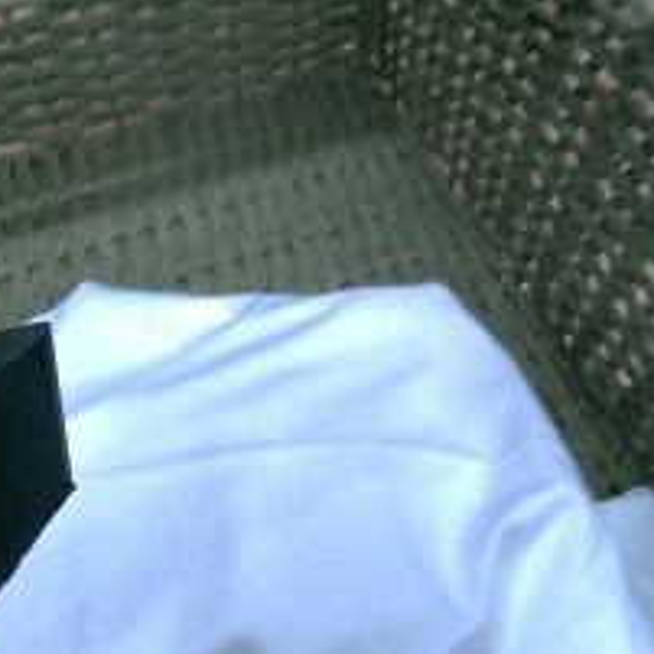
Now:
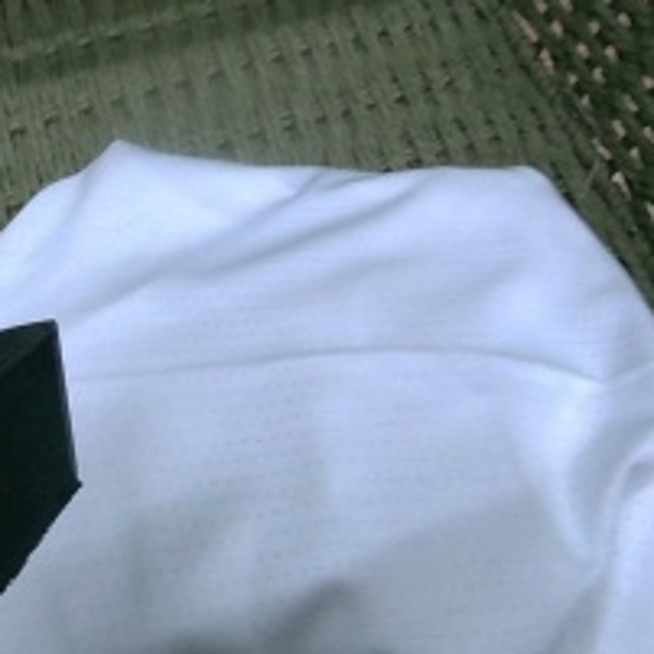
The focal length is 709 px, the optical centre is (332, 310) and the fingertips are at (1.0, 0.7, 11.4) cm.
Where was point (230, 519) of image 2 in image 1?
[158, 590]
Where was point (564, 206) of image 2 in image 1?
[464, 314]
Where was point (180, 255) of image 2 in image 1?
[132, 374]
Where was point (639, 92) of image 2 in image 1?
[526, 215]
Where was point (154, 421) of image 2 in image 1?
[100, 513]
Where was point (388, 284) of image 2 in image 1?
[305, 388]
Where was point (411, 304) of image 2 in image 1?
[323, 404]
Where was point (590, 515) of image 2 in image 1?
[471, 574]
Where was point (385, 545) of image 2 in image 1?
[287, 604]
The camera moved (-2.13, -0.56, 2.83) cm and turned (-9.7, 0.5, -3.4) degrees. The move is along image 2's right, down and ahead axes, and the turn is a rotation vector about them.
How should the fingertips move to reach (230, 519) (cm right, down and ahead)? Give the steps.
Same point in image 1: (158, 590)
Lens distortion: small
Without the rotation = (158, 590) rotated by (9.7, -0.5, 3.4) degrees = (148, 449)
Disparity in x = 148 - 230 = -82 px
Pixels from centre = 148 - 332 = -184 px
Depth = (focal length · move right - pixels from centre · move ahead) / disparity = (709 · (-2.13) - (-184) · 2.83) / (-82) = (-1510.17 - (-520.72)) / (-82) = -989.45 / (-82) = 12.1 cm
Right of the camera = (x - centre x) · depth / focal length = (230 - 332) · 12.1 / 709 = -1.7 cm
Down from the camera = (y - centre y) · depth / focal length = (519 - 310) · 12.1 / 709 = 3.6 cm
Offset = (right, down, depth) - fingertips = (-1.7, 3.6, 12.1) - (1.0, 0.7, 11.4) = (-2.7, 2.9, 0.7) cm
Between the fingers? no
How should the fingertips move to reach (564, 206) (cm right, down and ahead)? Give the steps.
Same point in image 1: (464, 314)
Lens distortion: small
Without the rotation = (464, 314) rotated by (9.7, -0.5, 3.4) degrees = (462, 201)
Disparity in x = 462 - 564 = -102 px
Pixels from centre = 462 - 332 = 130 px
Depth = (focal length · move right - pixels from centre · move ahead) / disparity = (709 · (-2.13) - 130 · 2.83) / (-102) = (-1510.17 - 367.9) / (-102) = -1878.07 / (-102) = 18.4 cm
Right of the camera = (x - centre x) · depth / focal length = (564 - 332) · 18.4 / 709 = 6.0 cm
Down from the camera = (y - centre y) · depth / focal length = (206 - 310) · 18.4 / 709 = -2.7 cm
Offset = (right, down, depth) - fingertips = (6.0, -2.7, 18.4) - (1.0, 0.7, 11.4) = (5.0, -3.4, 7.0) cm
Between the fingers? no
